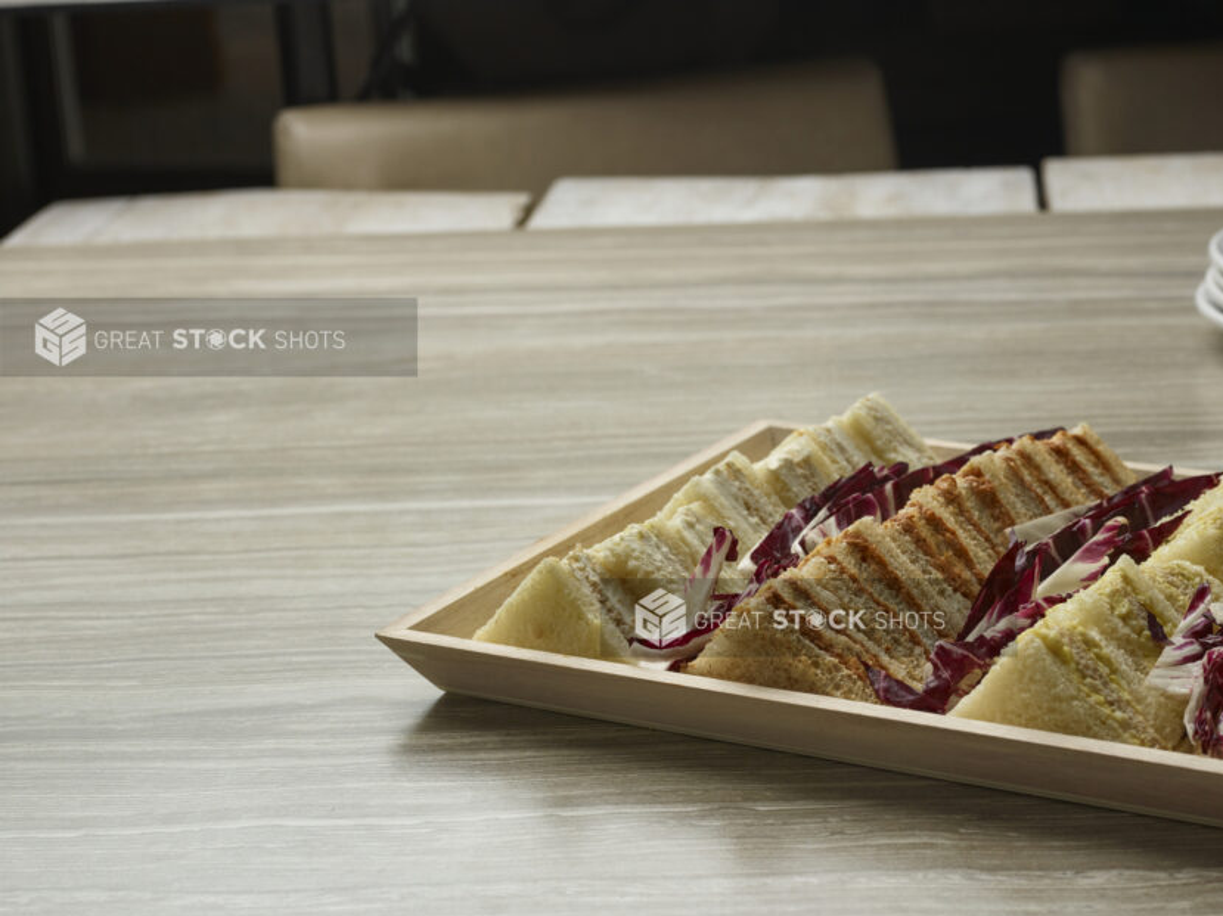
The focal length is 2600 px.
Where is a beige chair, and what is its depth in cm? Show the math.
Position in the image: (598, 130)
Endpoints: (276, 151), (884, 115)
Apparent size = √((884 − 276)² + (151 − 115)²) = 609 px
Physical size ≈ 47.5 cm
Distance from the camera = focal length × physical size ÷ apparent size = 2600 × 47.5 ÷ 609 = 202.8 cm
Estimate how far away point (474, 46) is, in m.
2.352
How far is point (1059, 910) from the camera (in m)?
0.769
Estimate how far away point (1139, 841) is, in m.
0.792
